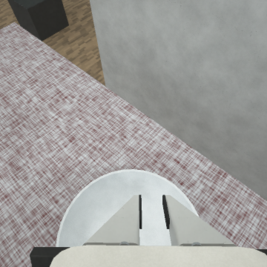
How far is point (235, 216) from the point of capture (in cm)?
28.6

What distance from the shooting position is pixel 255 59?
1.429 ft

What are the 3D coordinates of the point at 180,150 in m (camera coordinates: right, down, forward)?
(0.073, 0.027, 0.337)

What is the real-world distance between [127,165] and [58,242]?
0.442 ft

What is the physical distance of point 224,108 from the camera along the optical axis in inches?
22.79

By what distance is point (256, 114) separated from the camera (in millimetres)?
520

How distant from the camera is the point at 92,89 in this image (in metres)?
0.409

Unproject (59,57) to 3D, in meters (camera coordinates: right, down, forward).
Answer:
(-0.157, -0.162, 0.458)

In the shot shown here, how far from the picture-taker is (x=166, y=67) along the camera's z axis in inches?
24.72

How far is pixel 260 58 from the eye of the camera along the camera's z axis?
427 millimetres

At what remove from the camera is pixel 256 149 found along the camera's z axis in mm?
597

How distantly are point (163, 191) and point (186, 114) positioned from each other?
0.466 m

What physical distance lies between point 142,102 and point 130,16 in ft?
1.077

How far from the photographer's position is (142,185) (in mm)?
292

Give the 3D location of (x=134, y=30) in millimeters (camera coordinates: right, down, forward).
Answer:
(3, -294, 620)
